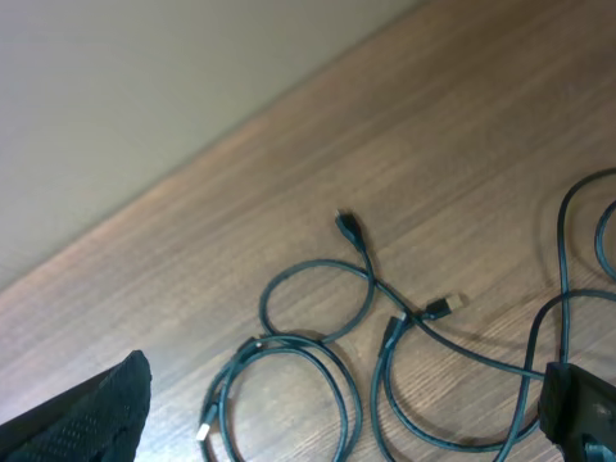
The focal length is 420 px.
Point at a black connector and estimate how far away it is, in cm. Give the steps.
Position in the image: (348, 225)
Opposite edges: (340, 211), (363, 249)
Apparent size = √((363 − 340)² + (249 − 211)²) = 44 px
True size ≈ 4.7 cm
Distance from the camera = focal length × true size / apparent size = 420 × 4.7 / 44 = 44.9 cm
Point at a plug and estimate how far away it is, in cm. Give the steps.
Position in the image: (448, 303)
Opposite edges: (422, 316), (459, 298)
Apparent size = √((459 − 422)² + (316 − 298)²) = 41 px
True size ≈ 3.7 cm
Distance from the camera = focal length × true size / apparent size = 420 × 3.7 / 41 = 37.9 cm
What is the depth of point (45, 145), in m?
0.411
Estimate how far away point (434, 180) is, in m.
0.437
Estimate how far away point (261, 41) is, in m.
0.462
